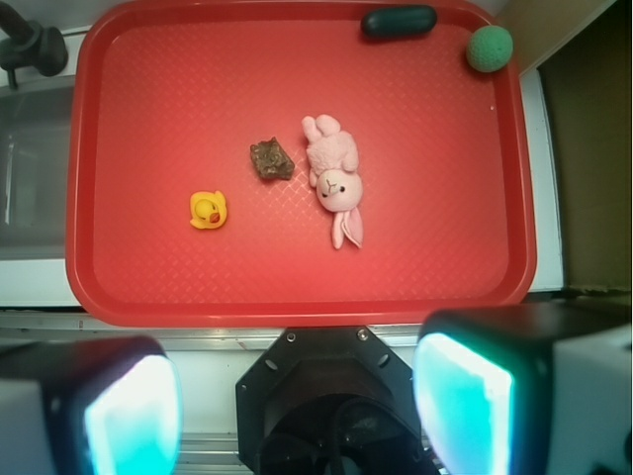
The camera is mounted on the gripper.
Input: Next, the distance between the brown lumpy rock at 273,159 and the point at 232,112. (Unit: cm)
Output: 7.0 cm
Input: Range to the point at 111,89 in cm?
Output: 29.2 cm
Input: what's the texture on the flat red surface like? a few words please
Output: fine raised diamond pattern
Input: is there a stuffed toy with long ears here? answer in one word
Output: yes
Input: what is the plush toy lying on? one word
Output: tray
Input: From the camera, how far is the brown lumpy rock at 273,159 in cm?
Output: 26.9 cm
